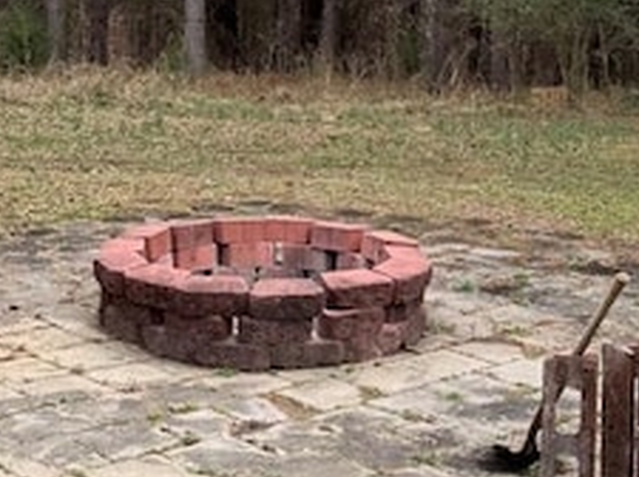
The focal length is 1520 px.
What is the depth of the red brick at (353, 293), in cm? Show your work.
Opposite edges: (323, 286), (394, 291)
Actual size ≈ 21.9 cm
Size in pixels = sqrt((394 - 323)^2 + (291 - 286)^2) = 71 px
Distance from the camera = focal length * actual size / size in pixels = 1520 * 21.9 / 71 = 468.8 cm
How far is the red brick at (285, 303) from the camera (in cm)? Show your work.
Opposite edges: (248, 298), (323, 302)
Actual size ≈ 22.6 cm
Size in pixels = sqrt((323 - 248)^2 + (302 - 298)^2) = 75 px
Distance from the camera = focal length * actual size / size in pixels = 1520 * 22.6 / 75 = 458.0 cm
